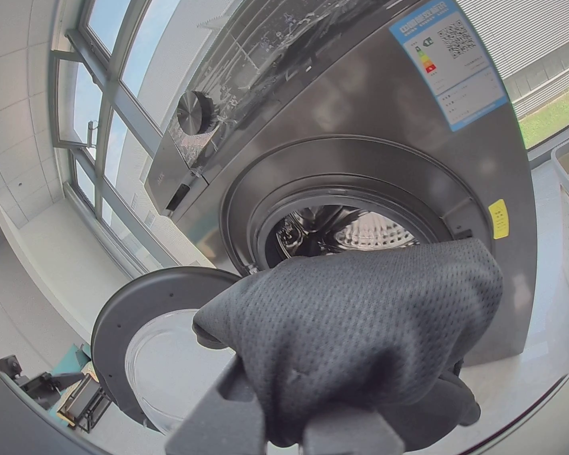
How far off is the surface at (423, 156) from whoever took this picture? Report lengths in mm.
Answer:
I'd say 178mm.
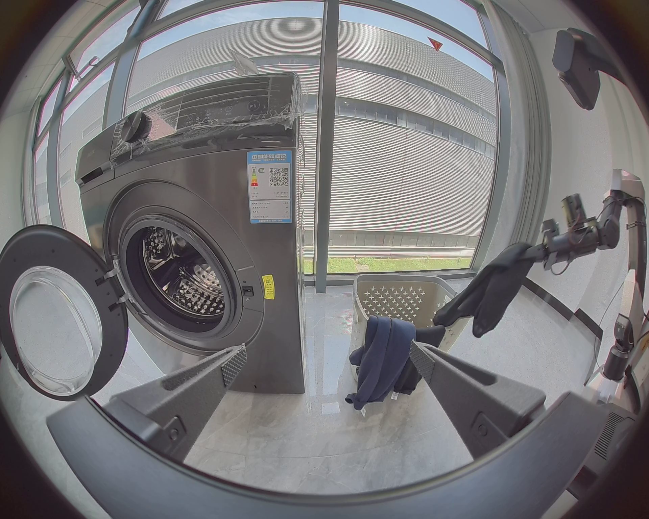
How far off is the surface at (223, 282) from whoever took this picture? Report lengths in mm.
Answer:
I'd say 313mm.
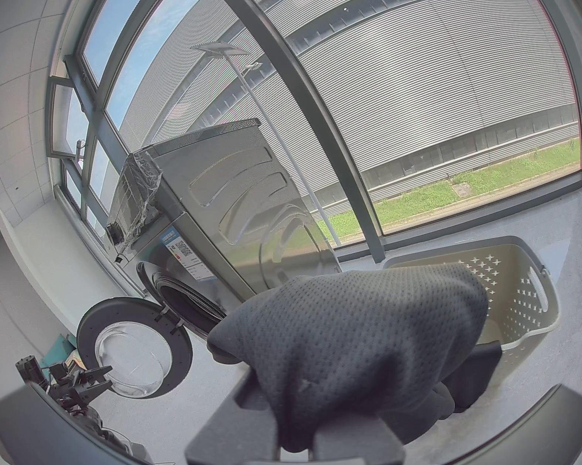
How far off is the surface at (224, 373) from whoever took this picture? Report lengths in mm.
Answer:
I'd say 835mm.
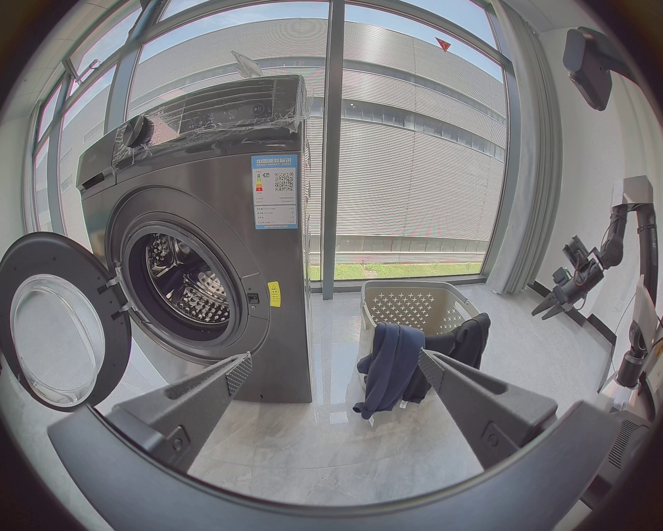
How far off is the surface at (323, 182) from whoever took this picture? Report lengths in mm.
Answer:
I'd say 852mm.
